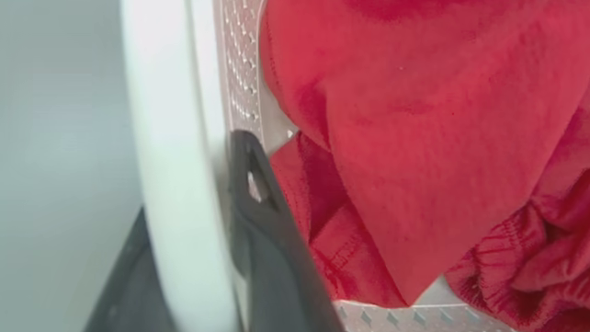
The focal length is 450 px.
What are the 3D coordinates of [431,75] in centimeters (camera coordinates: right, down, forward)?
(4.6, -3.1, 16.3)

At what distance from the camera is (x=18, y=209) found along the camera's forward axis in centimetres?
32.1

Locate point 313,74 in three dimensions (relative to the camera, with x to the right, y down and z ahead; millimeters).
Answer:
(7, -36, 178)

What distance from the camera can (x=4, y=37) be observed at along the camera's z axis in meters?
0.319

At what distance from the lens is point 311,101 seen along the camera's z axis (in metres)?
0.177

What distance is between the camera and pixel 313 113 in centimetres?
17.7

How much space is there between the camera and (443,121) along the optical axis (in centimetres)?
16.5

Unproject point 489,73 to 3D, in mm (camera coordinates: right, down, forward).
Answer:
(65, -32, 164)

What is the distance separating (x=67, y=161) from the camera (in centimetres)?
32.5

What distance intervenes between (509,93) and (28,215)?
325 millimetres

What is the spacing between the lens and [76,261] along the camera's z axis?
331 mm

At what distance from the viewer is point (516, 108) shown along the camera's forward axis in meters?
0.165

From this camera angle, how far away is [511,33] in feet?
0.525
